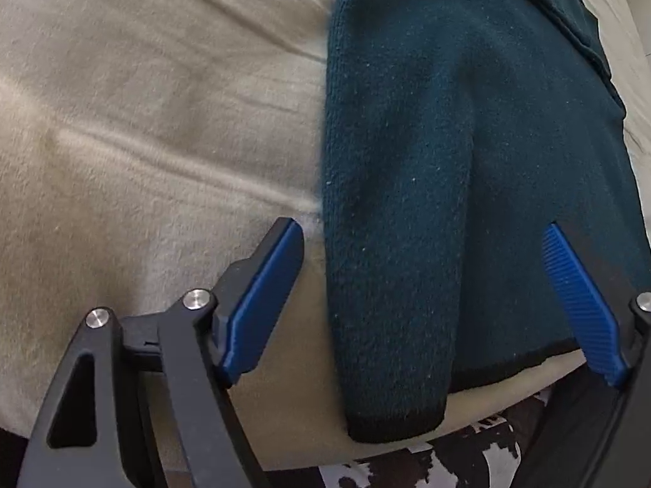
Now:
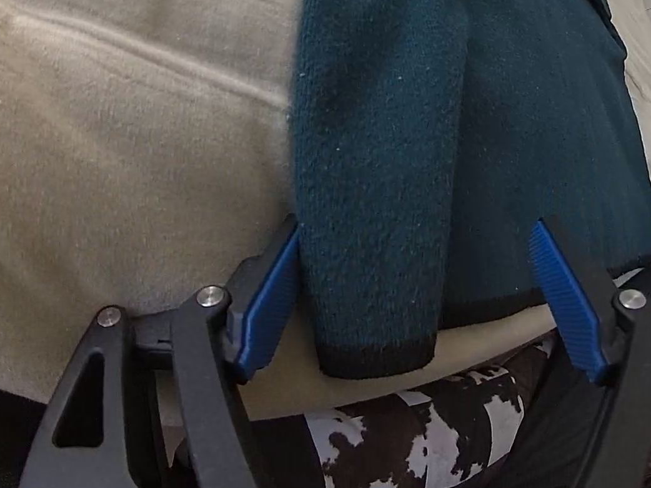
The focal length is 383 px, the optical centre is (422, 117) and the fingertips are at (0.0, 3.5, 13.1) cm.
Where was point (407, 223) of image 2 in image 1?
[423, 311]
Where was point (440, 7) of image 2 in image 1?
[448, 104]
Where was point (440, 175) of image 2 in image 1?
[450, 268]
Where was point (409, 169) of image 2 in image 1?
[424, 264]
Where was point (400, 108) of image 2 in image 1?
[415, 208]
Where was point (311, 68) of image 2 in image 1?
[336, 177]
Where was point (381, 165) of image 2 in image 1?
[400, 262]
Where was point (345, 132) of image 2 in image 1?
[368, 233]
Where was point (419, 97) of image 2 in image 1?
[431, 197]
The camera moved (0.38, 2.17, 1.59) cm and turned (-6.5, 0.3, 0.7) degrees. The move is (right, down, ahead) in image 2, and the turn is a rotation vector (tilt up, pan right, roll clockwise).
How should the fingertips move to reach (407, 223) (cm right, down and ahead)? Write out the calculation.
Match in image 1: (423, 311)
Lens distortion: too large to triangulate
Depth ≈ 11.0 cm
Right of the camera = (x - centre x) · depth / focal length = (407 - 422) · 11.0 / 383 = -0.4 cm
Down from the camera = (y - centre y) · depth / focal length = (223 - 117) · 11.0 / 383 = 3.0 cm
Offset = (right, down, depth) - fingertips = (-0.4, 3.0, 11.0) - (0.0, 3.5, 13.1) = (-0.4, -0.5, -2.1) cm
Is that point where the fingertips would close? yes
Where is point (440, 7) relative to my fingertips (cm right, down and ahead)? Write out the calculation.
Match in image 1: (448, 104)
Lens distortion: small
Without the rotation = (448, 104) rotated by (6.5, -0.3, -0.7) degrees = (446, 60)
Shift in y = 60 - 7 = 53 px
Pixels from centre = 60 - 117 = -57 px
Depth = (focal length · move down - pixels from centre · move ahead) / shift = (383 · 2.17 - (-57) · 1.59) / 53 = (831.11 - (-90.63)) / 53 = 921.74 / 53 = 17.4 cm
Right of the camera ≈ 0.8 cm
Down from the camera ≈ -5.2 cm
Offset = (right, down, depth) - fingertips = (0.8, -5.2, 17.4) - (0.0, 3.5, 13.1) = (0.8, -8.7, 4.3) cm
Is that point where the fingertips would close? no
